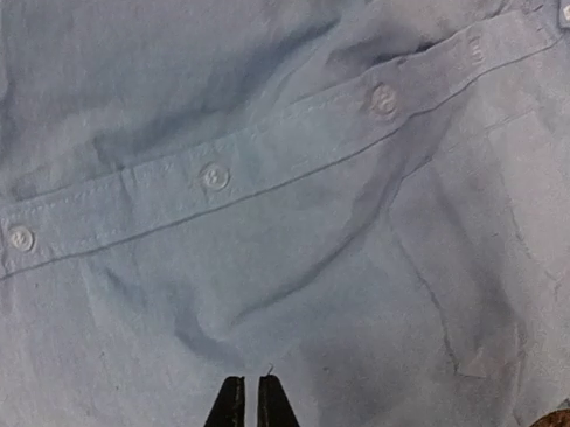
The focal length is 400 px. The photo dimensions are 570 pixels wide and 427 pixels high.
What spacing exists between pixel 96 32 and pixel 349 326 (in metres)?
0.179

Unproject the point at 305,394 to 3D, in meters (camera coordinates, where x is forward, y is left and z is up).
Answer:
(0.172, -0.011, -0.084)

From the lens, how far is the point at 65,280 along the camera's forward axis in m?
0.150

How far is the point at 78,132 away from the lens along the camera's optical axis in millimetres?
153

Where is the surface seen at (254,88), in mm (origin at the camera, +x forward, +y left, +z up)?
(174, 14, 57)

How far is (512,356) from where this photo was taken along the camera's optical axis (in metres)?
0.199

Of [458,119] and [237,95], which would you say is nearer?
[237,95]

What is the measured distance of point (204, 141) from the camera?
0.168m

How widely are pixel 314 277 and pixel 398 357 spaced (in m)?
0.060

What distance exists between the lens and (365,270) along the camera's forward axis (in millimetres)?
180

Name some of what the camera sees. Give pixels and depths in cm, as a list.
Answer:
- button placket [214, 176]: 16.8 cm

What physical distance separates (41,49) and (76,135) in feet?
0.158

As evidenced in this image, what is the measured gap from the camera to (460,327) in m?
0.190

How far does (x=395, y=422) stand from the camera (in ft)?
0.592

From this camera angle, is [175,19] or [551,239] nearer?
[175,19]

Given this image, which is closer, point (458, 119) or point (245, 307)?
point (245, 307)

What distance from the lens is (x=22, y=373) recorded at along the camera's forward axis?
0.143 metres

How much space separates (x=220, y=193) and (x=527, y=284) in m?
0.177
